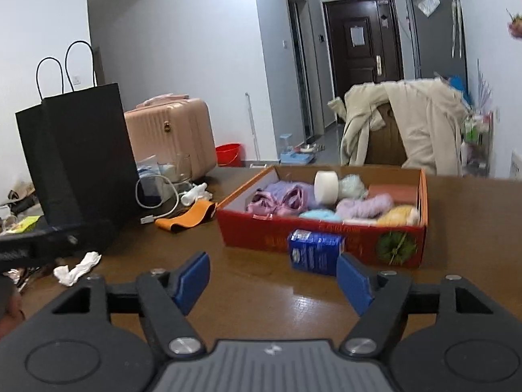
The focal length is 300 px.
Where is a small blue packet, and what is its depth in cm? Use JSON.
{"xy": [315, 251], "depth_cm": 39.1}
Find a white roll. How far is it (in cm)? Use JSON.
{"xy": [326, 186], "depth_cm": 54.1}
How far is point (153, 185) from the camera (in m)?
0.73
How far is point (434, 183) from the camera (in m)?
0.62
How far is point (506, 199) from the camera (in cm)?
49.2
